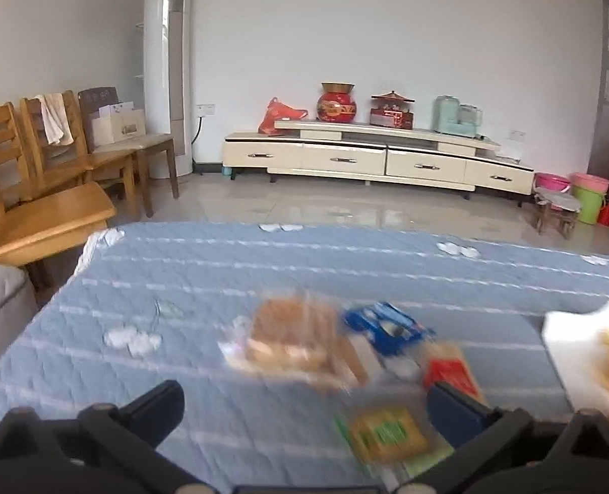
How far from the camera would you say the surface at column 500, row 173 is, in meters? Approximately 2.24 m.
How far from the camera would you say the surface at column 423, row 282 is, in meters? Approximately 0.40 m.
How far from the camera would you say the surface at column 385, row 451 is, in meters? Approximately 0.20 m.
